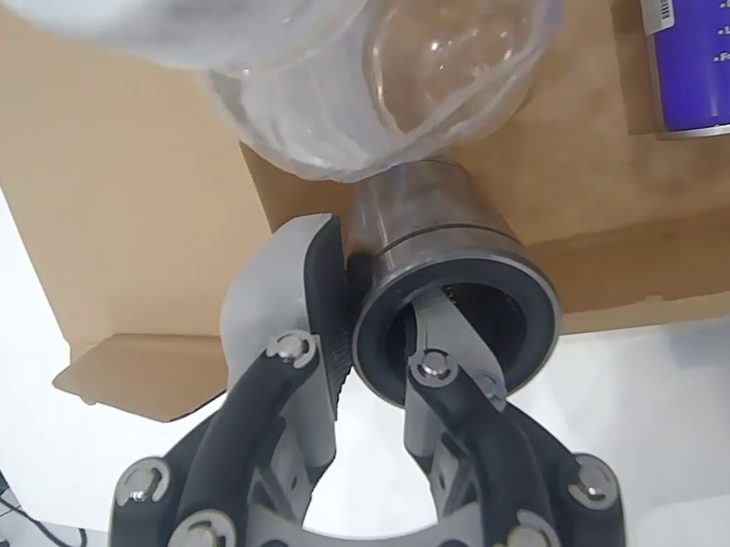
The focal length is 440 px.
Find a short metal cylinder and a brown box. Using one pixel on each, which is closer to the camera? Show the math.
Short metal cylinder: pixel (419, 227), depth ≈ 11.9 cm
Brown box: pixel (139, 207), depth ≈ 22.0 cm
Comparison: 11.9 < 22.0
Answer: short metal cylinder
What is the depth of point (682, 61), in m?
0.130
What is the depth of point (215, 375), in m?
0.183
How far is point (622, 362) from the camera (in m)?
0.201
